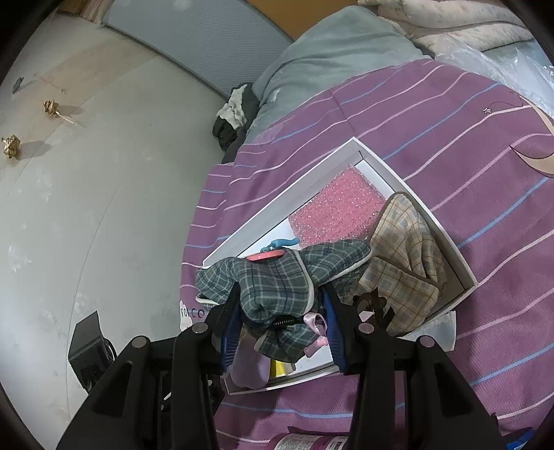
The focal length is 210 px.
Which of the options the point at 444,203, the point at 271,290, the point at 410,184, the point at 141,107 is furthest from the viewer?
the point at 141,107

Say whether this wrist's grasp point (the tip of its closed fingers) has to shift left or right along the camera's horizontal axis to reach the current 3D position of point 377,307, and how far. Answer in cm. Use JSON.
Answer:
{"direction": "right", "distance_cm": 6.5}

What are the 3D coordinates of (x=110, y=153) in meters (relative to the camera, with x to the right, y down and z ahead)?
(-0.462, -0.211, 0.409)

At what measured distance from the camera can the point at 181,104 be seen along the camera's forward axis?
0.666 m

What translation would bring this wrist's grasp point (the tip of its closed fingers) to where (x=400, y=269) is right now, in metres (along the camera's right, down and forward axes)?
(0.082, -0.010, 0.000)

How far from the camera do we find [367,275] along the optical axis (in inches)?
5.60

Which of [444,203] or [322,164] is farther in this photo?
[322,164]

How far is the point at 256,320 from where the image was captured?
3.74 inches

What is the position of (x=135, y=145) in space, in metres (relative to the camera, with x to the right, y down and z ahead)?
(-0.427, -0.253, 0.481)

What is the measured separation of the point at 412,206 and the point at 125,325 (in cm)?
52.7

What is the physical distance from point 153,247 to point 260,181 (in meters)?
0.340

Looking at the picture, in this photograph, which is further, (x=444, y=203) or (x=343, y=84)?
(x=343, y=84)

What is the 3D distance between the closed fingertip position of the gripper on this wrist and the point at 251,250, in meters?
0.167

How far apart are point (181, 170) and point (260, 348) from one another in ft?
2.085

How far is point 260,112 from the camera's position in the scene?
578mm

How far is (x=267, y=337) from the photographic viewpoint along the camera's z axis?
101 mm

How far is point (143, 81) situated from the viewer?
53.5 cm

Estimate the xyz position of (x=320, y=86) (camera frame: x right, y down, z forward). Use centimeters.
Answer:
(9.0, -33.3, 40.2)

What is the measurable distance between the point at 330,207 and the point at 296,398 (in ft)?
0.639

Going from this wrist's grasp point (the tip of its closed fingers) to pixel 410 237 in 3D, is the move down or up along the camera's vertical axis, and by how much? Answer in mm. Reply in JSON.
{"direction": "up", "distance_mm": 32}

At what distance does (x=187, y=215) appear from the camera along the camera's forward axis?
0.573m

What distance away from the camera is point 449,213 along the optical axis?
0.483 ft

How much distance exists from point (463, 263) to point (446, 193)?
0.076 m

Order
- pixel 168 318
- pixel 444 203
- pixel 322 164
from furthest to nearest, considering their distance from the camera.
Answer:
1. pixel 168 318
2. pixel 322 164
3. pixel 444 203

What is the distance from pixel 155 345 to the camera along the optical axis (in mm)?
67

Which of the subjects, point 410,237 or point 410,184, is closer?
point 410,237

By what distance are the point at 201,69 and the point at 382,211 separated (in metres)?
1.047
